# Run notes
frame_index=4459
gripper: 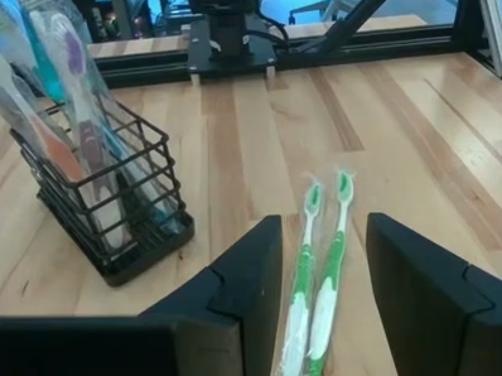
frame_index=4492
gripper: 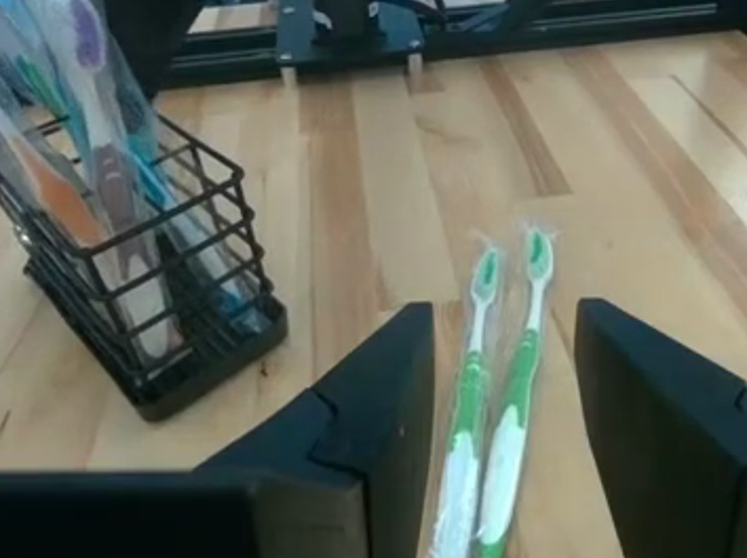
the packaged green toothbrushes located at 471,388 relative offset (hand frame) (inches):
left by 0.0, down by 5.1, forward by 6.4
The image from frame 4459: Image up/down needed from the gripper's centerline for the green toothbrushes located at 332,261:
down
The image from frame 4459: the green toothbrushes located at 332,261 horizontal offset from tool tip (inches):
right by 0.8
